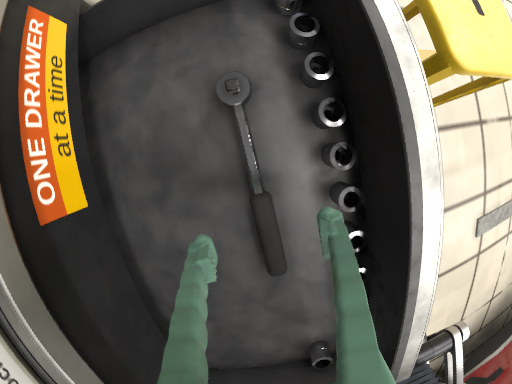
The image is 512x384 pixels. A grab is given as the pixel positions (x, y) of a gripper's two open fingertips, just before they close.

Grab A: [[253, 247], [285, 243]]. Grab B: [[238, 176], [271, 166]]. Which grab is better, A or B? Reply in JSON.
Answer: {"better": "B", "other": "off_balance"}

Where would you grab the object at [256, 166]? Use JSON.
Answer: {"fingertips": [[240, 181], [271, 173]]}

